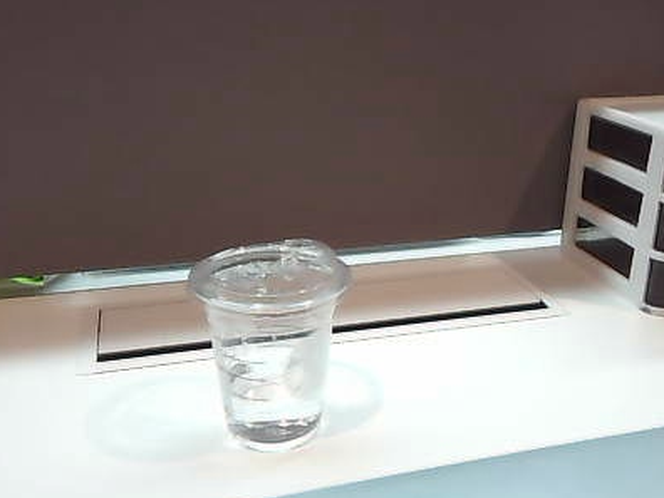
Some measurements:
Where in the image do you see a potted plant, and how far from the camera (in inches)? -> No potted plant in this image
